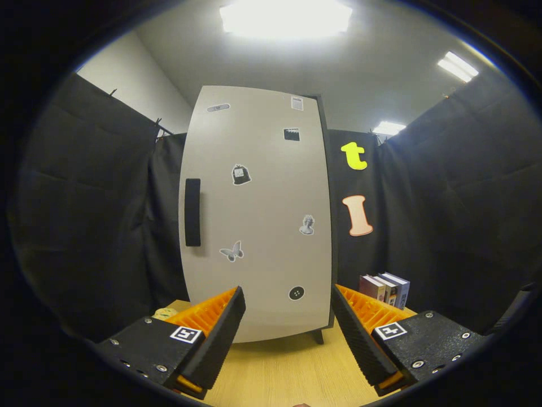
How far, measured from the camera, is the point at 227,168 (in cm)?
29.3

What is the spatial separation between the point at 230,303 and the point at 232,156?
255 millimetres

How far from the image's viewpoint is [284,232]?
29.6 cm

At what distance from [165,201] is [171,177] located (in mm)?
186

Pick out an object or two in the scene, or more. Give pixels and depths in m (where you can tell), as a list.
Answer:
- cabinet door (261, 169): 0.307 m
- wooden table (290, 373)
- dark vertical handle (192, 212): 0.255 m
- bust (307, 225): 0.307 m
- butterfly (234, 252): 0.271 m

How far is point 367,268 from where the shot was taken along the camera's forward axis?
980mm

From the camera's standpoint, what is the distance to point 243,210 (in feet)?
0.942

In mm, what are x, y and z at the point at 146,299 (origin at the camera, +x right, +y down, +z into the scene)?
(-825, 678, 823)

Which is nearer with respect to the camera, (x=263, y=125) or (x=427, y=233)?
(x=263, y=125)

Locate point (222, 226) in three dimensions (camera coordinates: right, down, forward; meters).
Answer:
(-0.074, 0.040, 0.273)

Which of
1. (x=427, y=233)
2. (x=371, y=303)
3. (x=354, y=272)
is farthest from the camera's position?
(x=354, y=272)

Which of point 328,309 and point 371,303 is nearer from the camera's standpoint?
point 371,303

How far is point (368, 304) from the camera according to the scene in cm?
9.3

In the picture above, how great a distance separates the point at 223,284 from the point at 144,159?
1270mm

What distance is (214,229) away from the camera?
26.9cm

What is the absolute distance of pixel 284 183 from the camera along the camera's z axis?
0.312m

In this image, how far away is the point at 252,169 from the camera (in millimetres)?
303

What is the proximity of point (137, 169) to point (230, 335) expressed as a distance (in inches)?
52.32
